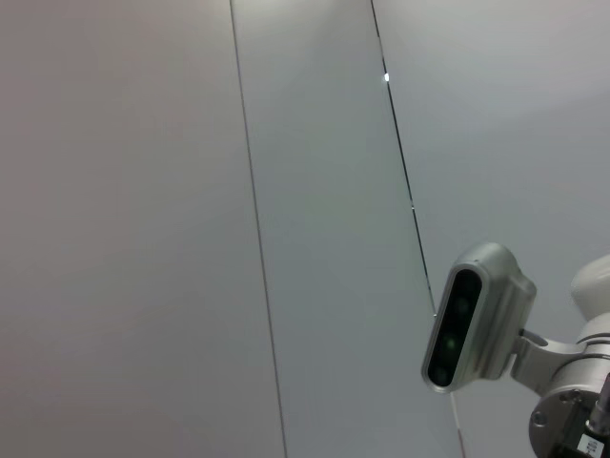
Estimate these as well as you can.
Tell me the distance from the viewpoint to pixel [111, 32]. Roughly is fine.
Estimated at 58 centimeters.
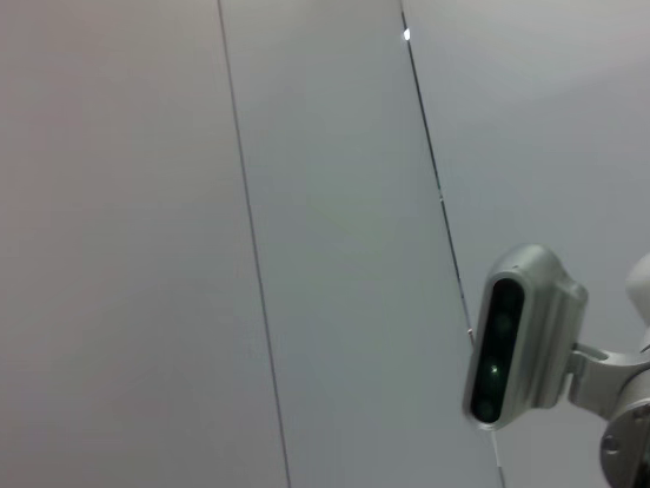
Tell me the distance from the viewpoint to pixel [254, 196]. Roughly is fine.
Estimated at 69 centimeters.
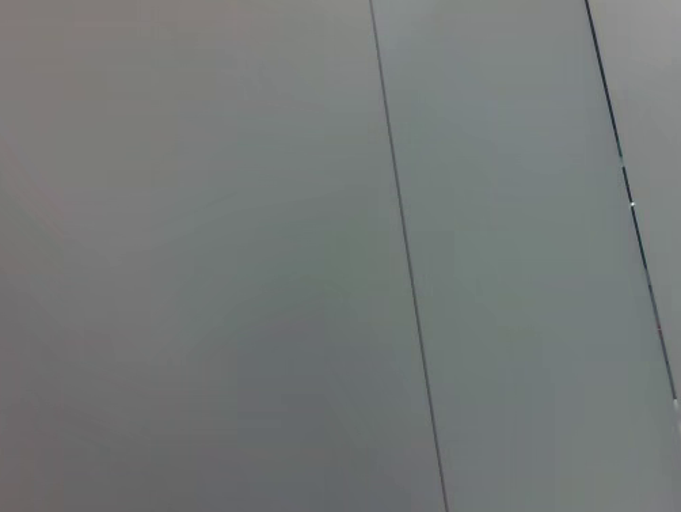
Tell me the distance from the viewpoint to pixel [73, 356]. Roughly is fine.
Estimated at 46 centimeters.
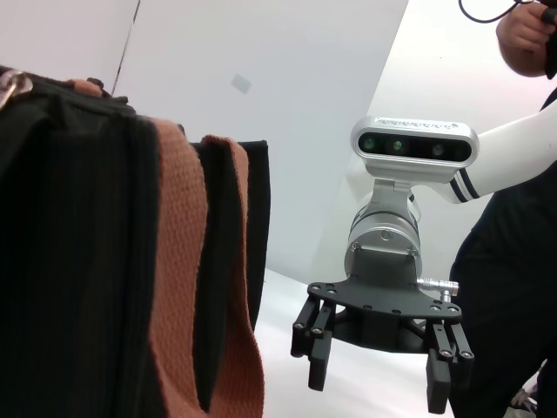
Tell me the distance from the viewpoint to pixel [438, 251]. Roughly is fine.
Estimated at 175 centimeters.
